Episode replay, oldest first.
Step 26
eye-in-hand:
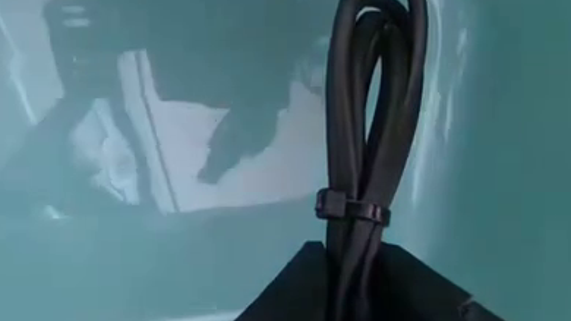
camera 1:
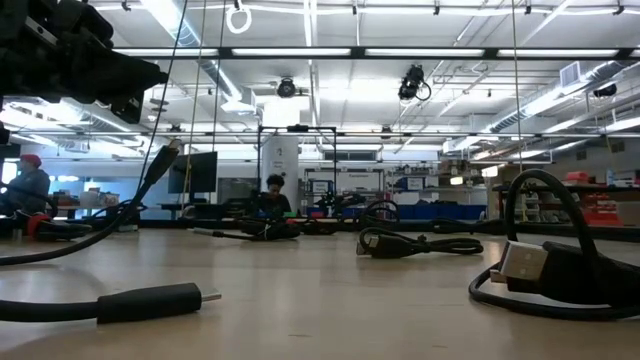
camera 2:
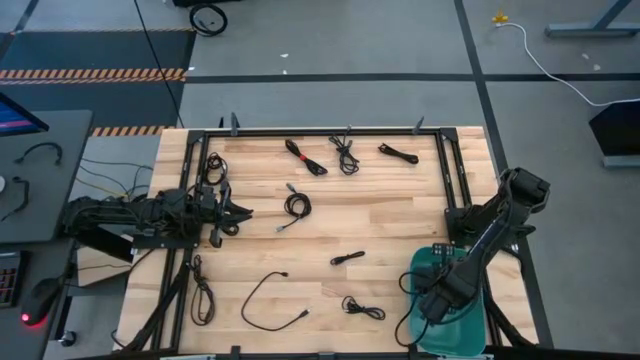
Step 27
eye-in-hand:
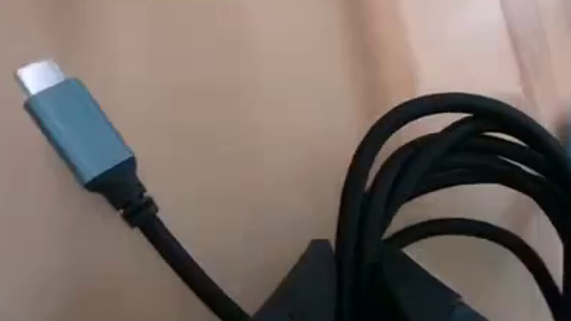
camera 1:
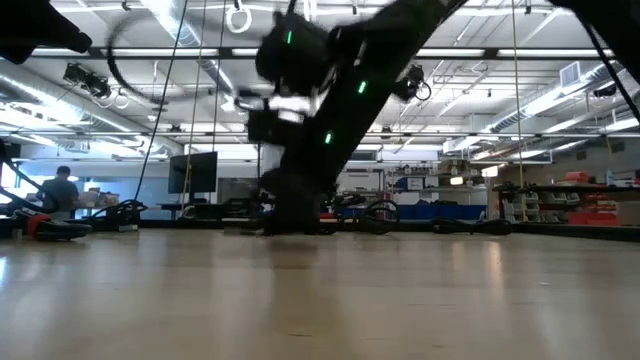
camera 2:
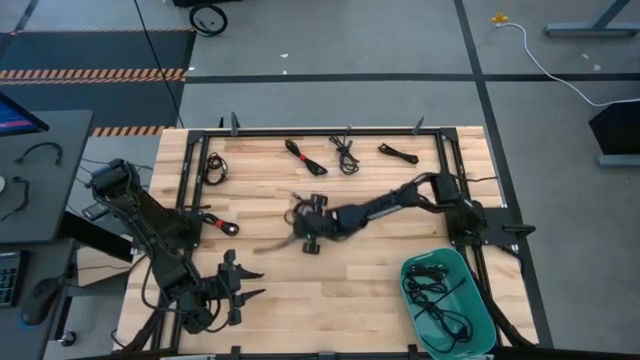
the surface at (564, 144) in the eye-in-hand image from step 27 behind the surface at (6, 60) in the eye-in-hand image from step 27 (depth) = 4.4 cm
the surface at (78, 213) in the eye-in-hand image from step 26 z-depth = 16.3 cm
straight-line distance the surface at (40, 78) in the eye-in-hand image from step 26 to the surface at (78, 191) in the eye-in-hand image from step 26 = 3.8 cm
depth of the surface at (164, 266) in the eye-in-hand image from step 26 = 17.8 cm
